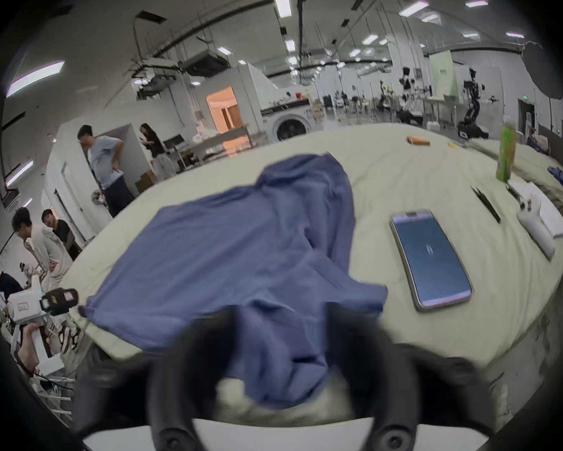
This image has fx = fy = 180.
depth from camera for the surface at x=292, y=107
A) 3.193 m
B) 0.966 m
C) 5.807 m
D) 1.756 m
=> D)
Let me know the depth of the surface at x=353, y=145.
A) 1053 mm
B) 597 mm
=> B)
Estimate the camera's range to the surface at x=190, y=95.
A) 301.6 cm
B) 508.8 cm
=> B)
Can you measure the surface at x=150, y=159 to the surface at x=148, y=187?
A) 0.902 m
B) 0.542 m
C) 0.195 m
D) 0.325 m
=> A)
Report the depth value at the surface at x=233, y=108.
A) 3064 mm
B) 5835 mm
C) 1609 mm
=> B)
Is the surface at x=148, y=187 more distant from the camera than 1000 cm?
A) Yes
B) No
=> B)
